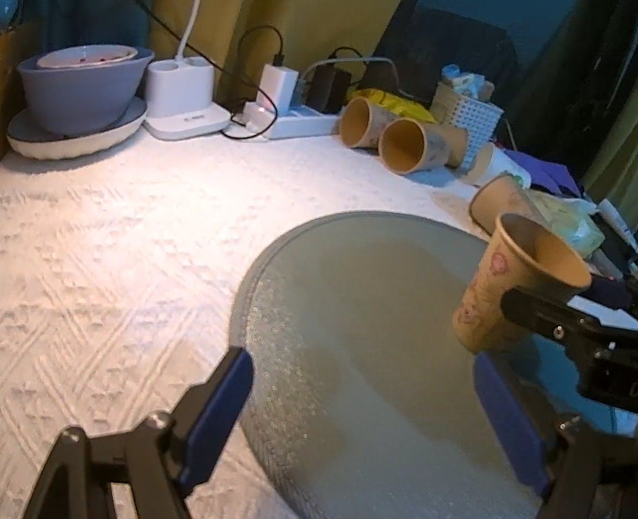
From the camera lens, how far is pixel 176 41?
322mm

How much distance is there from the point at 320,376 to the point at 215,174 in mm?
214

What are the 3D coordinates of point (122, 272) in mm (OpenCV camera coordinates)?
(-122, 7, 183)

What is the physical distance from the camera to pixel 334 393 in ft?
0.53

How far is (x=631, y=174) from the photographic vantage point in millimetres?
727

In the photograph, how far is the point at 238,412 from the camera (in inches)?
4.01

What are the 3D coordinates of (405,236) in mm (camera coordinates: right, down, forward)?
(77, -20, 294)

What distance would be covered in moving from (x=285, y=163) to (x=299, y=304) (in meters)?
0.20

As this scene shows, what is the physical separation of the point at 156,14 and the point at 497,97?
916mm

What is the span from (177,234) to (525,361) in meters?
0.27

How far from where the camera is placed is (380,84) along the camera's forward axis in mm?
517

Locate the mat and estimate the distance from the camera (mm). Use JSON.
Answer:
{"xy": [363, 339], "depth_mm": 193}

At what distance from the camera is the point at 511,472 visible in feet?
0.44

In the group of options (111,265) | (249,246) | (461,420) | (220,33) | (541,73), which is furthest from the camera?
(541,73)

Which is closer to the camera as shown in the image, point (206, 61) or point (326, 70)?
point (206, 61)

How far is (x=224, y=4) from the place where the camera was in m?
0.31

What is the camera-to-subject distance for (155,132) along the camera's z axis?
0.33 metres

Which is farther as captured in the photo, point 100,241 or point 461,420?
point 100,241
